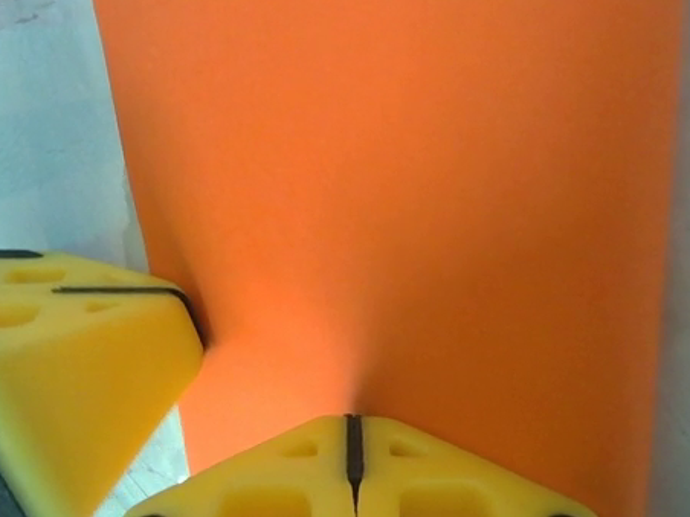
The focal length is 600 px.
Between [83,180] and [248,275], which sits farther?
[83,180]

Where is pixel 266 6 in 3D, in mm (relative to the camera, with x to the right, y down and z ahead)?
(-11, -34, 79)

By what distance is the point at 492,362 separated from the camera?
0.076m

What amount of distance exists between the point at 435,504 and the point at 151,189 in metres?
0.073

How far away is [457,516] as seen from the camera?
73mm

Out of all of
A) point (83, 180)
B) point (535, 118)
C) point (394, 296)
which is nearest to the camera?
point (535, 118)

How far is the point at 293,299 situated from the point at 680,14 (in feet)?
0.214

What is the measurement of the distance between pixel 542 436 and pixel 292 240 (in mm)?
44

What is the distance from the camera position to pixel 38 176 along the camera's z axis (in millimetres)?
139

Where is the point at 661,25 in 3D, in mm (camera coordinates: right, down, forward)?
(28, -21, 51)

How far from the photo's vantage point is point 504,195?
67mm

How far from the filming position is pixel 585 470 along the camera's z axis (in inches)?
2.88

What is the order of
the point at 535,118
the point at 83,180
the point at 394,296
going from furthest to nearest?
the point at 83,180 → the point at 394,296 → the point at 535,118

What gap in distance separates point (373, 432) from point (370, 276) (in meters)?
0.022

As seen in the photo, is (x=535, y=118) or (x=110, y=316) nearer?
(x=535, y=118)

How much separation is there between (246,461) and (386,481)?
0.060 ft

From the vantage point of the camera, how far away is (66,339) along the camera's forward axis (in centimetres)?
9.1

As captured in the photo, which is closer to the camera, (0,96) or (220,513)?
(220,513)

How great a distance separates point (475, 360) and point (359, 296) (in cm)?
1.9

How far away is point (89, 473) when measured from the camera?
0.094 metres

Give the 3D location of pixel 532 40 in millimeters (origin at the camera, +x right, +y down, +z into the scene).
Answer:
(19, -22, 59)

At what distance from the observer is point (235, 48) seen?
0.278 ft

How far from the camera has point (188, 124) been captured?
0.319 ft
